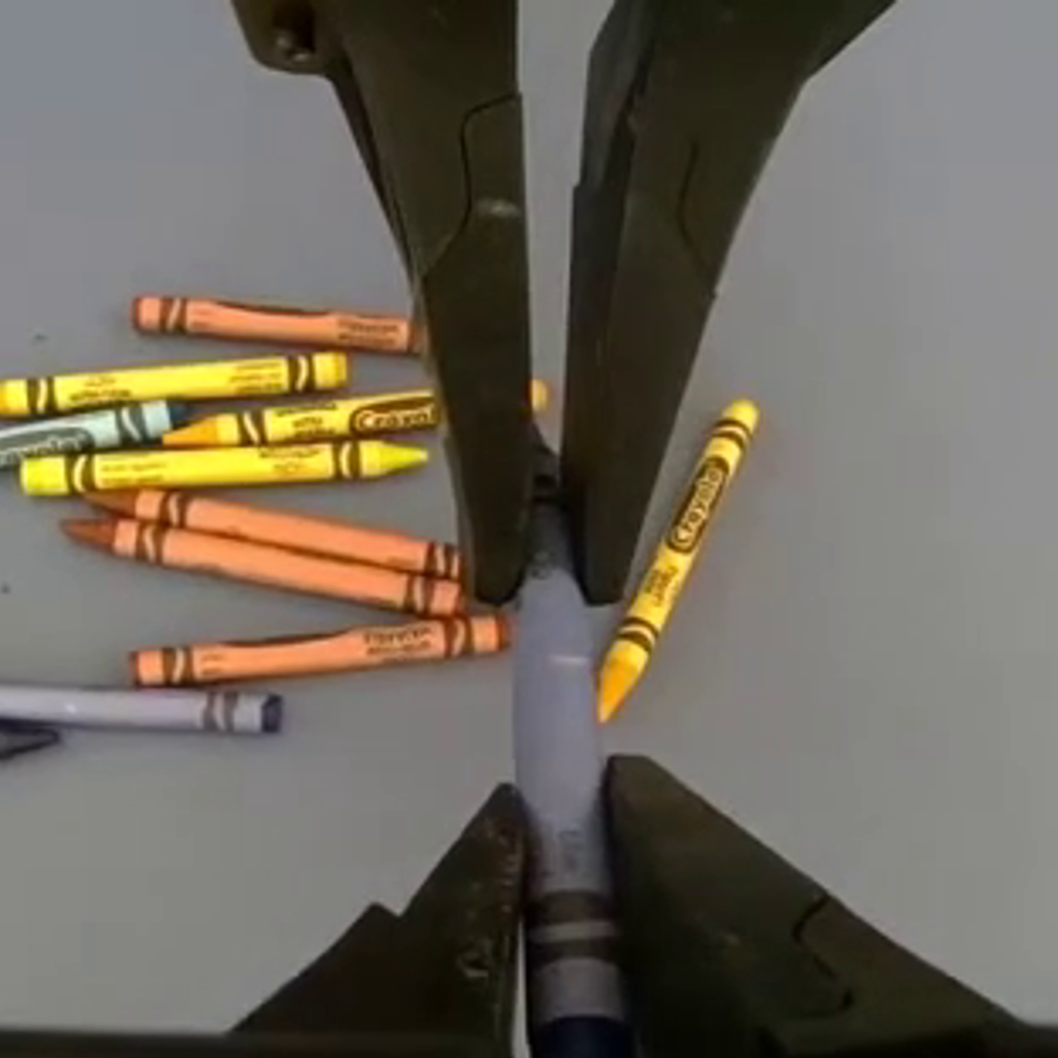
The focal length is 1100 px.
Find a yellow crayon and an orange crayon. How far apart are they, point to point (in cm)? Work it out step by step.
Yellow crayon: at (720, 462), depth ≈ 26.5 cm
Orange crayon: at (154, 544), depth ≈ 24.4 cm
Gap in the image plane ≈ 13.3 cm
Depth gap = 26.5 - 24.4 = 2.1 cm
Straight-line distance = √(gap in the image plane² + depth gap²) = √(13.3² + 2.1²) = 13.5 cm
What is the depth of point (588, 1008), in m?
0.08
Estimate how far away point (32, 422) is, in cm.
25.5
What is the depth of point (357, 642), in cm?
23.9
